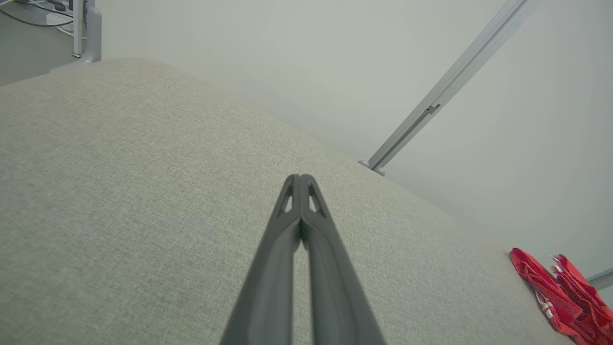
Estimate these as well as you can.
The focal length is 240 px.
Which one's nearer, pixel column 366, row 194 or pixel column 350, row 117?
Pixel column 366, row 194.
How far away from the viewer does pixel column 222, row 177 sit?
27.1 centimeters.
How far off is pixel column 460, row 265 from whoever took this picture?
37.0 centimeters.
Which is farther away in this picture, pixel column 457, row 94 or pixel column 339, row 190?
Pixel column 457, row 94.
